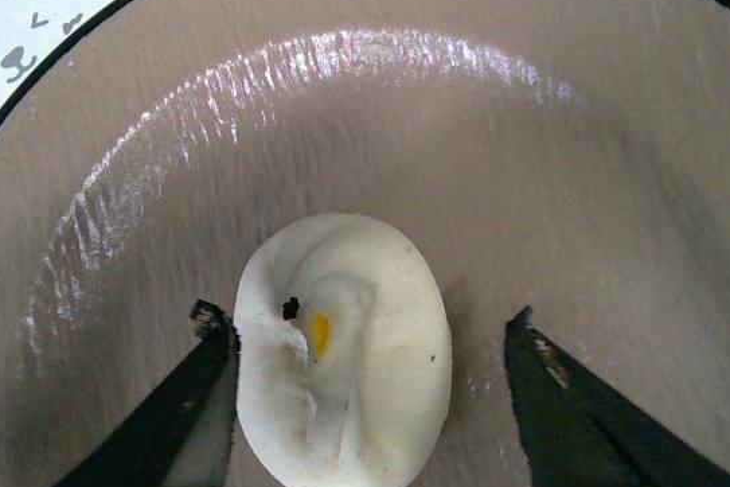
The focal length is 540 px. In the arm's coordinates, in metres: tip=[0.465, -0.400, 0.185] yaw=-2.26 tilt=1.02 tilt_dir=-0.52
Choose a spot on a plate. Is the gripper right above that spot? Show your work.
Plate: at (503, 89)
Spot straight below the gripper: (364, 338)
Offset right in the picture: about 0.035 m
Offset up in the picture: about 0.063 m
Picture right, in the arm's axes = (cos(yaw), sin(yaw)) = (cos(-2.26), sin(-2.26)) = (-0.636, -0.772)
Picture up, in the arm's axes = (-sin(yaw), cos(yaw)) = (0.772, -0.636)
Move = offset right * picture right + offset up * picture up = 0.035 * (-0.636, -0.772) + 0.063 * (0.772, -0.636) = (0.026, -0.067) m
New position = tip + move = (0.465, -0.400) + (0.026, -0.067) = (0.491, -0.467) m
Length of the move = sqrt(0.026^2 + (-0.067)^2) = 0.072 m
Lined up (within 0.02 m)? 0.072 >= 0.02, so no
